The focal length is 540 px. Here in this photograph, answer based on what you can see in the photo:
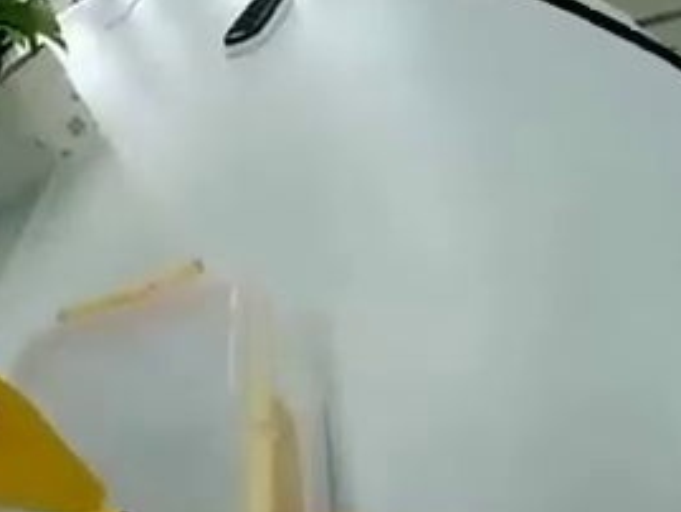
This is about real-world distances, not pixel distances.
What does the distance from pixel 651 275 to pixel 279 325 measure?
0.167 metres

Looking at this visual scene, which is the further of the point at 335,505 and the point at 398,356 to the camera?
the point at 398,356

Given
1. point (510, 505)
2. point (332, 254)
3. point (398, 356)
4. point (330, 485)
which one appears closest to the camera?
point (510, 505)

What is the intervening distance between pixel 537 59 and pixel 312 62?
0.612 feet

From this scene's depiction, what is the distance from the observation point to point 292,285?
0.261 m

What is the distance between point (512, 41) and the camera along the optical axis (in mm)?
338

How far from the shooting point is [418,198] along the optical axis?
0.269 metres

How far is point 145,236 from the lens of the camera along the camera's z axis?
336mm

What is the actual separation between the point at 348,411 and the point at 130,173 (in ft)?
0.972

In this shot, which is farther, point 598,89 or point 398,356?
point 598,89

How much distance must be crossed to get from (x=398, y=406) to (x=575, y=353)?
0.233 ft

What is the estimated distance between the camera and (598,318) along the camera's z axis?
0.628 feet

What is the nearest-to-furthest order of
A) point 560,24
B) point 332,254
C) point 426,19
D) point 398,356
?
point 398,356
point 332,254
point 560,24
point 426,19

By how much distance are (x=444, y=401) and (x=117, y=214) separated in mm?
284

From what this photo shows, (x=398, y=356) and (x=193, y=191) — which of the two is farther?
(x=193, y=191)

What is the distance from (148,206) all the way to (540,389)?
287 millimetres

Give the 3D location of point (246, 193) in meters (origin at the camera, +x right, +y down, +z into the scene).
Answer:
(-0.057, -0.038, 0.327)

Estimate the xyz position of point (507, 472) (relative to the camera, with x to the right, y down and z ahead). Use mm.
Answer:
(60, 71, 166)

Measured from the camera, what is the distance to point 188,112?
0.446 meters

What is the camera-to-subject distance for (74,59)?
2.689ft

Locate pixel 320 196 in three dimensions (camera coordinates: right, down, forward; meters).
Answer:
(-0.011, -0.033, 0.299)

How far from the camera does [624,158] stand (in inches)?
9.34

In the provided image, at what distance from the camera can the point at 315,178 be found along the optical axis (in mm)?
312
